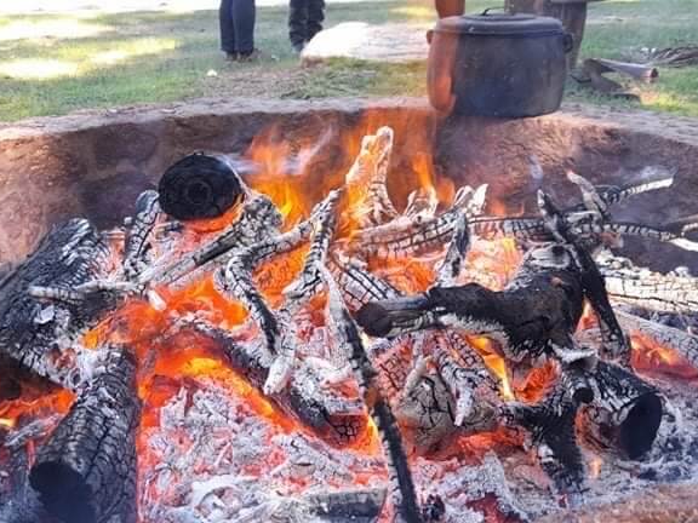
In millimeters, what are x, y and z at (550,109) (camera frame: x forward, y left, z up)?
(3464, -846, 639)

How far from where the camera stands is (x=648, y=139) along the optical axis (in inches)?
129

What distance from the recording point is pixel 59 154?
132 inches

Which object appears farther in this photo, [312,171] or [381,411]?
[312,171]

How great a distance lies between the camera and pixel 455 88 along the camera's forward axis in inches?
135

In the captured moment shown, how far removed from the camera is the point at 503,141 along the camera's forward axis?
3.61 m

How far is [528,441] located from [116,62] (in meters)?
6.53

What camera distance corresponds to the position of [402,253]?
8.85ft

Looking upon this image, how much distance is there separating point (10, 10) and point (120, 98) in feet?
39.4

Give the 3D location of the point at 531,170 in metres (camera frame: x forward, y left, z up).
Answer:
(3.62, -0.80, 0.40)

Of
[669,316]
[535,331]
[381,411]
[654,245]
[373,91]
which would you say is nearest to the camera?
[381,411]

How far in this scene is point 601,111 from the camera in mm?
3725

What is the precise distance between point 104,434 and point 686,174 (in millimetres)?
2366

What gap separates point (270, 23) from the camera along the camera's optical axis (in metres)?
11.4

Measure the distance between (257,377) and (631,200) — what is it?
1883 millimetres

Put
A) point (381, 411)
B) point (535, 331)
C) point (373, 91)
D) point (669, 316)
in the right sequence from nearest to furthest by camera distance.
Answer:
point (381, 411) → point (535, 331) → point (669, 316) → point (373, 91)

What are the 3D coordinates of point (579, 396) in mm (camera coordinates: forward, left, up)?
(2135, -595, -349)

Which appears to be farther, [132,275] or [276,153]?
[276,153]

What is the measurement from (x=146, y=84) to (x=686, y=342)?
4.67 metres

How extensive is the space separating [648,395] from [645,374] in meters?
0.53

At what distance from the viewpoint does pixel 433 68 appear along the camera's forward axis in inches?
138

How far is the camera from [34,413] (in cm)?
223

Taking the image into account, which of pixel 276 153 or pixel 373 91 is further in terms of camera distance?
pixel 373 91
